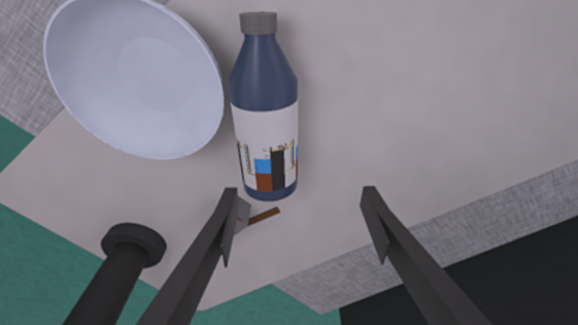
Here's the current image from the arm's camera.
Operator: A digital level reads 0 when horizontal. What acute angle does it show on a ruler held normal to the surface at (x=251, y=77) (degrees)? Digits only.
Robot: 59
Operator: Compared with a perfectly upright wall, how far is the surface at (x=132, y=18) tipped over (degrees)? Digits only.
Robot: 60
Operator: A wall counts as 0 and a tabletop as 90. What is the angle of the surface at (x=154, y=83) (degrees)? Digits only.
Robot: 90
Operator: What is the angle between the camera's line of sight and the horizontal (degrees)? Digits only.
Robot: 54
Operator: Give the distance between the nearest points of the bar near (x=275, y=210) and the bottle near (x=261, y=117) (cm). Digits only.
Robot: 7.0
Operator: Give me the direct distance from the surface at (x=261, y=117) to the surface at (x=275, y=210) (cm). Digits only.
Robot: 18.3
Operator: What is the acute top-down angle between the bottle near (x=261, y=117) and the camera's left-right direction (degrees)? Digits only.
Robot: 89
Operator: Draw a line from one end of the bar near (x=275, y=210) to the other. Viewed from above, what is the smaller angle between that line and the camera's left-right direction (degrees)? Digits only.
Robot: 31
